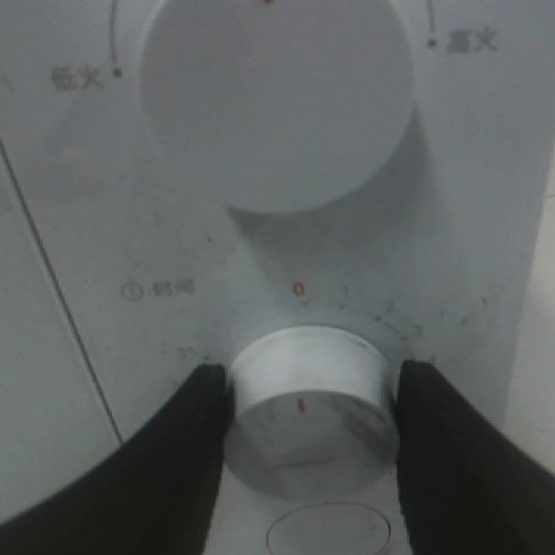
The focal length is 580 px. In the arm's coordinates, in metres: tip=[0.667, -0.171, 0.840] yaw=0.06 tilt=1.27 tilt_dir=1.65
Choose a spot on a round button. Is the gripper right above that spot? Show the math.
Round button: at (278, 101)
Going straight down, the gripper lands at: (310, 405)
Error right in the image: about -0.001 m
Error up in the image: about -0.003 m
Image right, in the arm's axes = (cos(yaw), sin(yaw)) = (cos(0.06), sin(0.06)) = (0.998, 0.060)
Image up, in the arm's axes = (-sin(yaw), cos(yaw)) = (-0.060, 0.998)
Move = error right * image right + error up * image up = -0.001 * (0.998, 0.060) + (-0.003) * (-0.060, 0.998) = (-0.001, -0.003) m
Target = tip + move = (0.667, -0.171) + (-0.001, -0.003) = (0.666, -0.174) m
Length of the move = sqrt((-0.001)^2 + (-0.003)^2) = 0.003 m
Lined up (within 0.02 m)? 0.003 < 0.02, so yes
